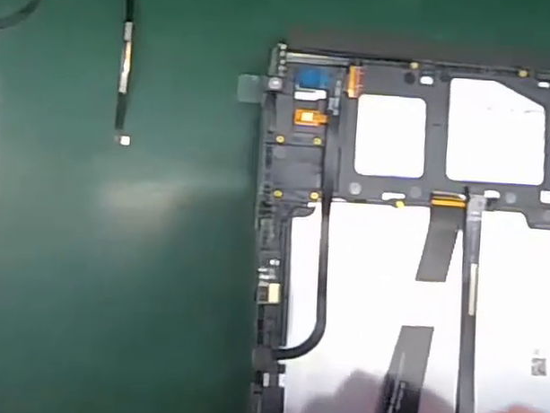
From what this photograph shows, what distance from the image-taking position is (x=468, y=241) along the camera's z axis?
0.847 ft

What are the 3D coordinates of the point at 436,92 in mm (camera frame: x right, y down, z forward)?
(67, -47, 260)

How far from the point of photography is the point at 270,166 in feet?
0.82

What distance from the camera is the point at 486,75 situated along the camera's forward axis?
0.26 metres

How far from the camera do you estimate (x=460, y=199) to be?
10.14 inches

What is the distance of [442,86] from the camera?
0.26 m

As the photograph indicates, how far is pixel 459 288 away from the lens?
0.26m

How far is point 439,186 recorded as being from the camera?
257 millimetres

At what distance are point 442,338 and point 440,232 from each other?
0.143 feet

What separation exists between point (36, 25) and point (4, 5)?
0.01 m

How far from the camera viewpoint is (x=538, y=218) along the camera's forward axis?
0.26 metres

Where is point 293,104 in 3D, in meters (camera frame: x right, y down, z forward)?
(0.008, -0.040, 0.251)

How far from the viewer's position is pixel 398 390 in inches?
9.90

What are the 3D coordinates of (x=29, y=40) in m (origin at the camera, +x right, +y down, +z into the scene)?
(-0.102, -0.069, 0.264)

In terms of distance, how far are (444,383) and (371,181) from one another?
8.8cm
